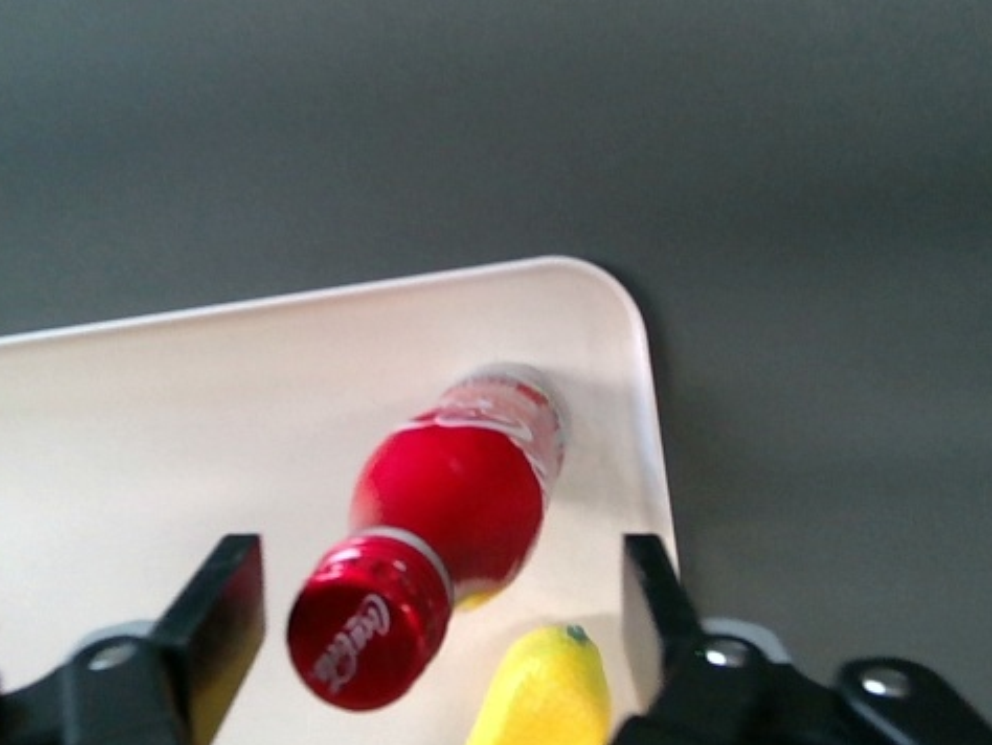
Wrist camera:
Relative to my fingertips, how far to the side is the bottle at (453, 494)? -> Right 3 mm
The bottle at (453, 494) — how far ahead of the fingertips along the approach axis? -> 21 mm
